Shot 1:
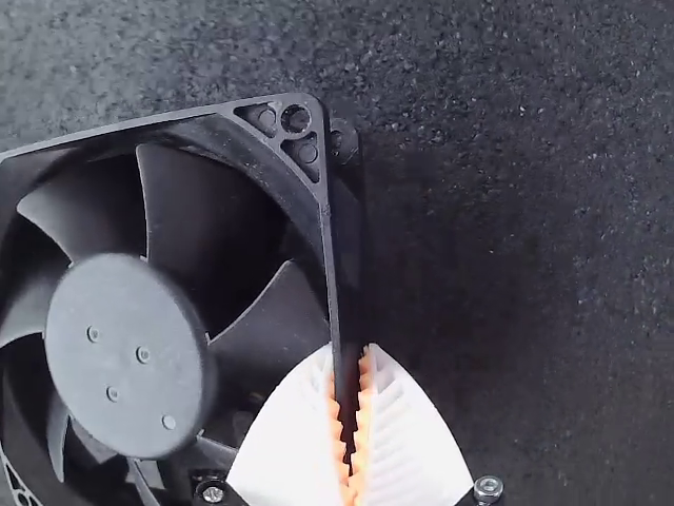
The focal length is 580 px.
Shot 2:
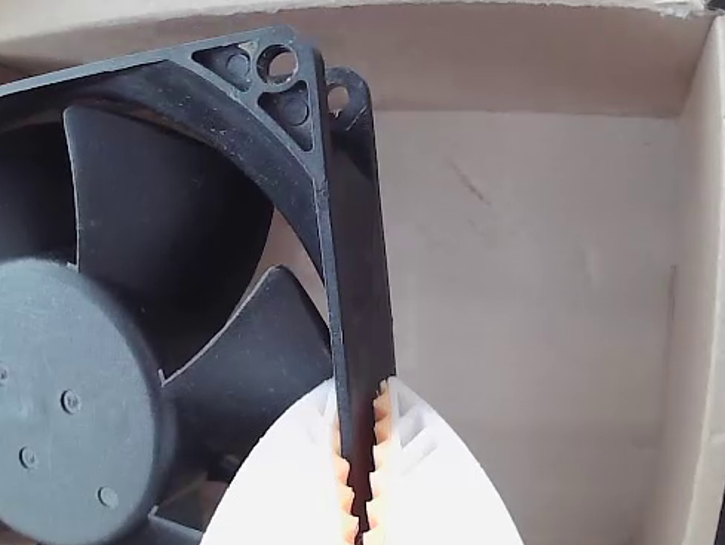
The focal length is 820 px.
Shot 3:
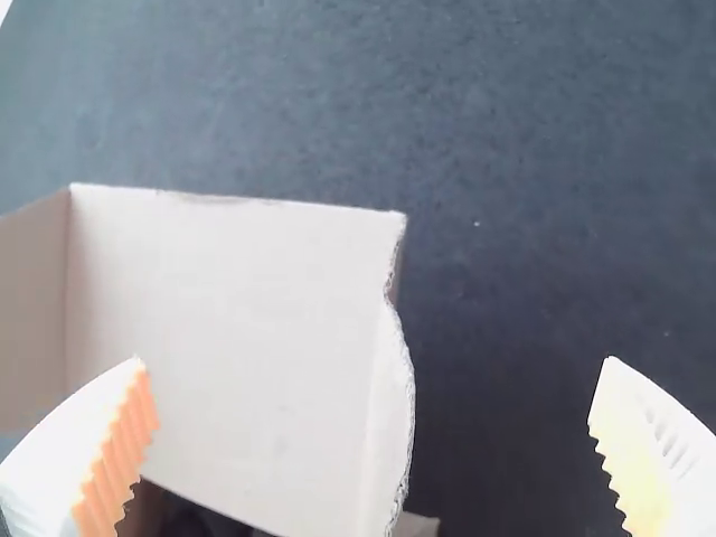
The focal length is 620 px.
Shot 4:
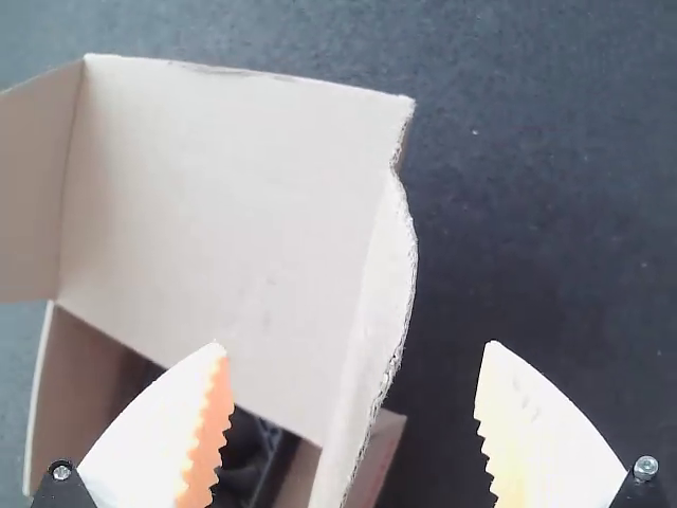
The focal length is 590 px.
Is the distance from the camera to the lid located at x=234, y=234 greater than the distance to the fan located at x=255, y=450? no
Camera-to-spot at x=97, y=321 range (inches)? roughly 9.8 inches
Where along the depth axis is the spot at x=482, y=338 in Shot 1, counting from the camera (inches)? roughly 5.4 inches
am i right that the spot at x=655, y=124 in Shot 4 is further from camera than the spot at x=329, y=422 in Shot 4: yes
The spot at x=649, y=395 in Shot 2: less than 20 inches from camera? yes
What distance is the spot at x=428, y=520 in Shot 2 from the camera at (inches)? roughly 4.4 inches
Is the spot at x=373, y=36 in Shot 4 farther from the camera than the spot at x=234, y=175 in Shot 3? no
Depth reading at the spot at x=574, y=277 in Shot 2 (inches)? roughly 8.5 inches
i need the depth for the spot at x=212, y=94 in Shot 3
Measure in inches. roughly 15.3 inches
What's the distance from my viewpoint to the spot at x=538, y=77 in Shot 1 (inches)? roughly 4.7 inches
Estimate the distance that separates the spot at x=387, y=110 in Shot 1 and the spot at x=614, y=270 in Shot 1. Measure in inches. roughly 2.6 inches
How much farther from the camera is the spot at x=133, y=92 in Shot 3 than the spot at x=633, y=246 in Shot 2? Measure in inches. 8.1 inches
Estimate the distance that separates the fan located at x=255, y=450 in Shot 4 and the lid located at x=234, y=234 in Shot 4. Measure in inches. roughly 5.5 inches
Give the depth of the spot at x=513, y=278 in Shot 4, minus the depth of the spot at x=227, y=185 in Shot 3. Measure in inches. -3.5 inches
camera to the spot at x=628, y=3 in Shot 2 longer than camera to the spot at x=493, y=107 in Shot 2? no
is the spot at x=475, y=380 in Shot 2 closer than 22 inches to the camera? yes
